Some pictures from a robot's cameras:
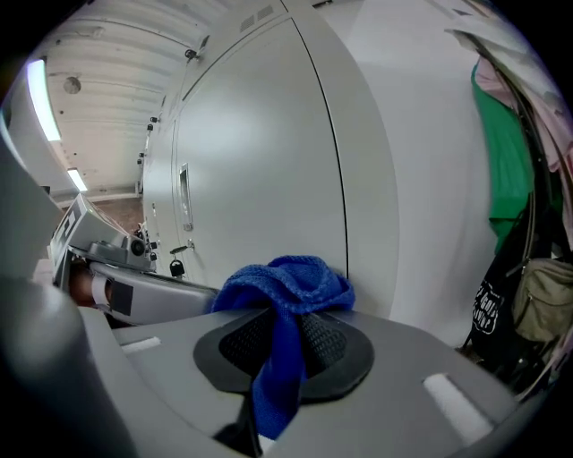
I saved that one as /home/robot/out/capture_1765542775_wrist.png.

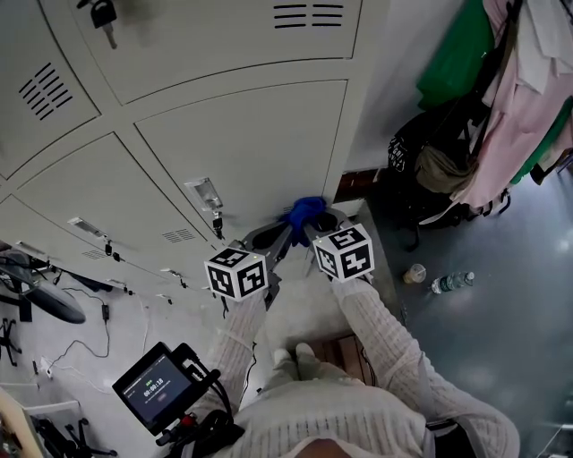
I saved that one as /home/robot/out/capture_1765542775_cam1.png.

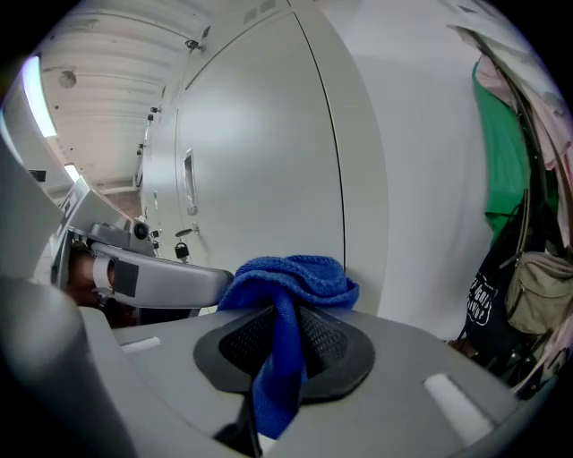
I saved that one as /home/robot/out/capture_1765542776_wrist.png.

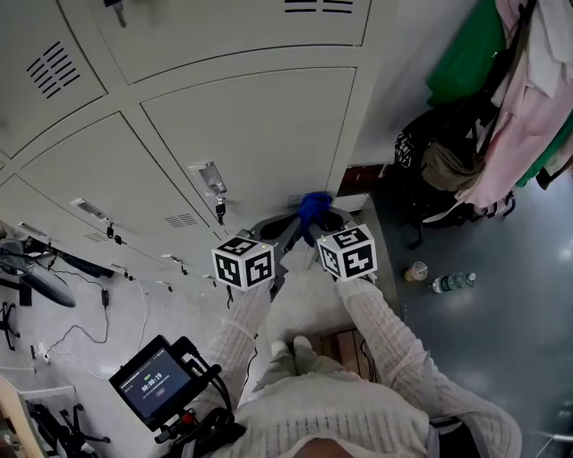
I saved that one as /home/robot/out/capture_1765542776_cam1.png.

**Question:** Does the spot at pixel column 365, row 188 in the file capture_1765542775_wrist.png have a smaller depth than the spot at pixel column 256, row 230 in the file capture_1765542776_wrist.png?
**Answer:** Yes.

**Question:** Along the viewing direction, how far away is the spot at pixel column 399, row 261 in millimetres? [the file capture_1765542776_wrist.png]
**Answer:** 77 millimeters.

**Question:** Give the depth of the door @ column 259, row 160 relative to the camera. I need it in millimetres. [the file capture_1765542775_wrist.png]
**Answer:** 102 millimeters.

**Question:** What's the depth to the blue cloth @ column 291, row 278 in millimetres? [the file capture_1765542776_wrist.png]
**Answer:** 91 millimeters.

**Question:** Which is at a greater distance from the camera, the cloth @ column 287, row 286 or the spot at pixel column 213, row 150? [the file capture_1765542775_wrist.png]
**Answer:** The spot at pixel column 213, row 150.

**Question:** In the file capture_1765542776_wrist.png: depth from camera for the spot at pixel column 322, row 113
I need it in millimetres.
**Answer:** 79 millimeters.

